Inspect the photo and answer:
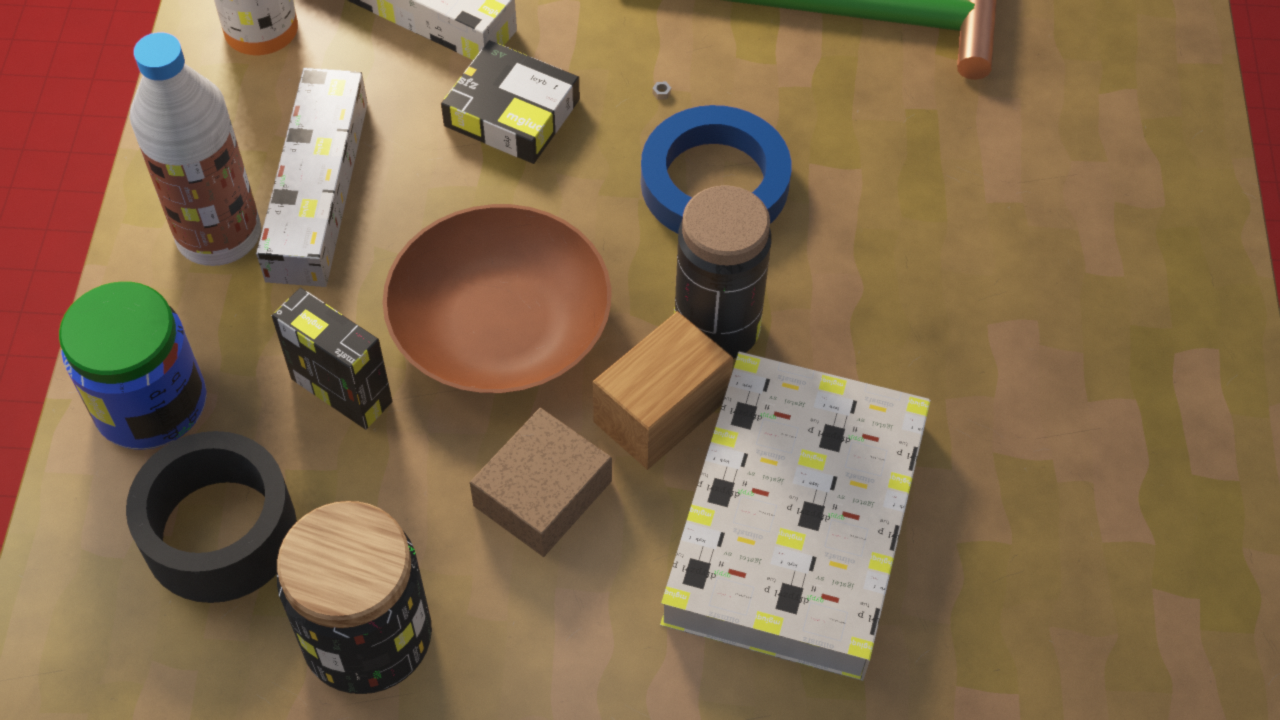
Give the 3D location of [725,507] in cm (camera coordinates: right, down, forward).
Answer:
(5.6, 9.7, 112.0)

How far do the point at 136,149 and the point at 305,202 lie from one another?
0.168m

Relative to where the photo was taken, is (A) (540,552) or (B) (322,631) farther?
(A) (540,552)

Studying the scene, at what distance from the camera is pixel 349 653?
40.30 inches

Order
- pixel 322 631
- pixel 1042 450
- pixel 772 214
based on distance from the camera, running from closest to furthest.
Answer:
1. pixel 322 631
2. pixel 1042 450
3. pixel 772 214

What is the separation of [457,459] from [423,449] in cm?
2.5

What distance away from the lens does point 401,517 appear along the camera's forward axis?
3.782ft

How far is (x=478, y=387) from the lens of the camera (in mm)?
1180

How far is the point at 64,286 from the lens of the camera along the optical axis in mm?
2019

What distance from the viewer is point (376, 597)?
3.268 ft

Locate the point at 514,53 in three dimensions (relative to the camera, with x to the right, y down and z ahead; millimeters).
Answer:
(-98, -239, 1337)

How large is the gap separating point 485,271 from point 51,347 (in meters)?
0.915

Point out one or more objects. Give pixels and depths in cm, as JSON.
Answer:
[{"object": "book", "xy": [797, 516], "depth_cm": 111.7}]

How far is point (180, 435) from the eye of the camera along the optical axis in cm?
117.6

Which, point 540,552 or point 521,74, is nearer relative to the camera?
point 540,552

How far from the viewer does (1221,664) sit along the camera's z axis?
1.102m

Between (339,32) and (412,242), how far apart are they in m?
0.248

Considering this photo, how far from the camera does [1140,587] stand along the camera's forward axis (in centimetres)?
113.1
